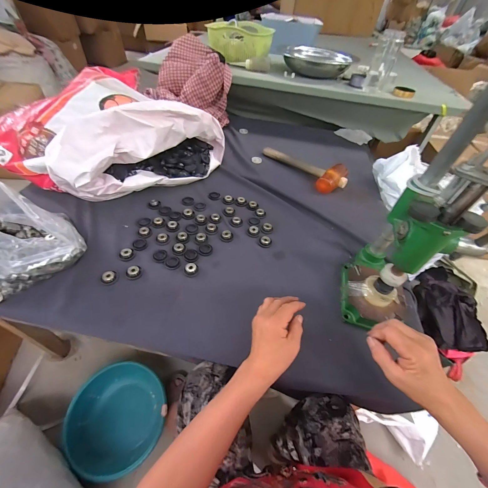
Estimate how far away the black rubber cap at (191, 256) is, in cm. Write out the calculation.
Edges: (183, 255), (198, 255)
True size ≈ 3.2 cm
Apparent size = 198 - 183 = 15 px
Focal length ≈ 240 px
Distance from the camera = focal length · true size / apparent size = 240 · 3.2 / 15 = 51.2 cm
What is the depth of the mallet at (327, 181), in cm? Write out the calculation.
Edges: (262, 153), (347, 173)
True size ≈ 28.7 cm
Apparent size = √((347 - 262)² + (173 - 153)²) = 87 px
Distance from the camera = focal length · true size / apparent size = 240 · 28.7 / 87 = 79.2 cm
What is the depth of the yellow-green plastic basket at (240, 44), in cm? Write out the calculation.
Edges: (207, 40), (274, 33)
True size ≈ 26.4 cm
Apparent size = √((274 - 207)² + (40 - 33)²) = 67 px
Distance from the camera = focal length · true size / apparent size = 240 · 26.4 / 67 = 94.6 cm
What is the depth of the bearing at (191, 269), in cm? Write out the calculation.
Edges: (184, 269), (198, 269)
True size ≈ 3.0 cm
Apparent size = 198 - 184 = 14 px
Distance from the camera = focal length · true size / apparent size = 240 · 3.0 / 14 = 51.4 cm
